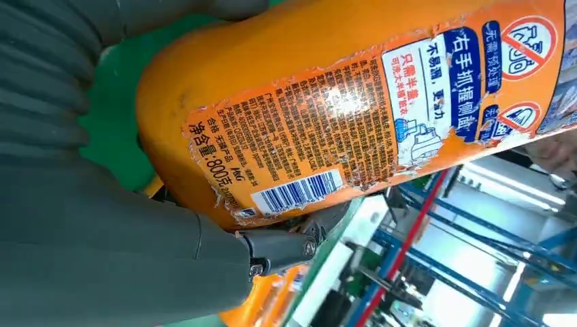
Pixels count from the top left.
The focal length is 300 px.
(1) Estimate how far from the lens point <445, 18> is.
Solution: 92 millimetres
